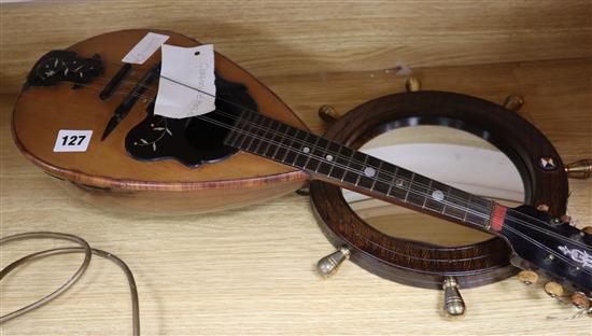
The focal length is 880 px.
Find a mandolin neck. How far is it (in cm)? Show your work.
Pixel: (356, 169)
Edge pixels: (234, 126), (490, 217)
Apparent span = sqrt((490 - 234)^2 + (217 - 126)^2) = 272 px
Actual span ≈ 22.9 cm
Distance from the camera = focal length * actual span / apparent span = 880 * 22.9 / 272 = 74.1 cm
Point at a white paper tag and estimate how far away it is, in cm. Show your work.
Pixel: (186, 82)
Edge pixels: (178, 117), (194, 46)
Apparent span = sqrt((194 - 178)^2 + (117 - 46)^2) = 73 px
Actual span ≈ 6.7 cm
Distance from the camera = focal length * actual span / apparent span = 880 * 6.7 / 73 = 80.8 cm
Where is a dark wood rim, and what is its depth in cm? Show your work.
Pixel: (420, 253)
Edge pixels: (325, 234), (547, 141)
Apparent span = sqrt((547 - 325)^2 + (234 - 141)^2) = 241 px
Actual span ≈ 21.0 cm
Distance from the camera = focal length * actual span / apparent span = 880 * 21.0 / 241 = 76.7 cm
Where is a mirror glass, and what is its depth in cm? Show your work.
Pixel: (446, 168)
Edge pixels: (344, 196), (515, 168)
Apparent span = sqrt((515 - 344)^2 + (196 - 168)^2) = 173 px
Actual span ≈ 15.8 cm
Distance from the camera = focal length * actual span / apparent span = 880 * 15.8 / 173 = 80.4 cm
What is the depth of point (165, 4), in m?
0.875
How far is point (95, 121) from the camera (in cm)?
78.8
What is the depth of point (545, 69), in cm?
91.3
